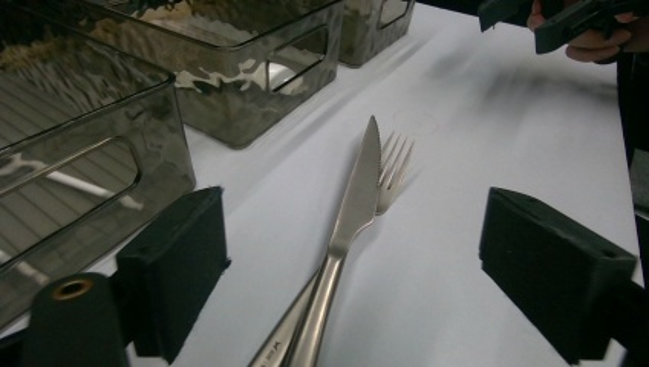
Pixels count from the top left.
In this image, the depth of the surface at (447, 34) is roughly 44.9 centimetres.
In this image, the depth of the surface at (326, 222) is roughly 20.8 centimetres.
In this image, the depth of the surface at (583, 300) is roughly 6.4 centimetres.
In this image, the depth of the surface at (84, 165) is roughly 22.2 centimetres.
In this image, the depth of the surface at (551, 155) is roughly 27.7 centimetres.
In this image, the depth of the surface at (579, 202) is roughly 23.9 centimetres.
